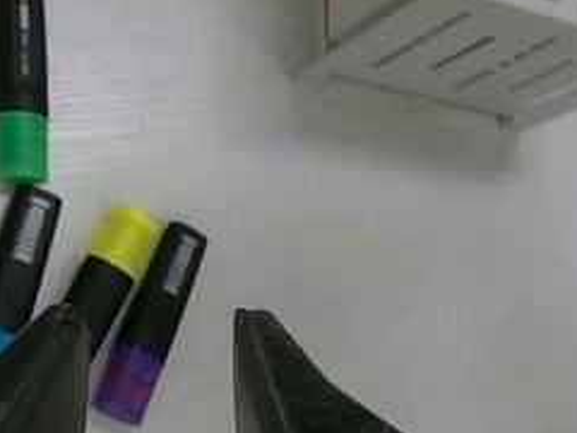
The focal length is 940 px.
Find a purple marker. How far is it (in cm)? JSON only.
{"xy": [131, 376], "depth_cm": 45.1}
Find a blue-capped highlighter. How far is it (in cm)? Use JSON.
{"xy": [13, 275], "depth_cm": 43.4}
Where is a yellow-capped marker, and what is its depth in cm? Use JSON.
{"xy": [121, 251], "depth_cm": 46.3}
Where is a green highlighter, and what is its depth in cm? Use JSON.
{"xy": [20, 111], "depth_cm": 45.0}
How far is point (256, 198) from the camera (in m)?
0.53
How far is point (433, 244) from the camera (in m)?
0.58
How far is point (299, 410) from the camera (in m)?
0.10
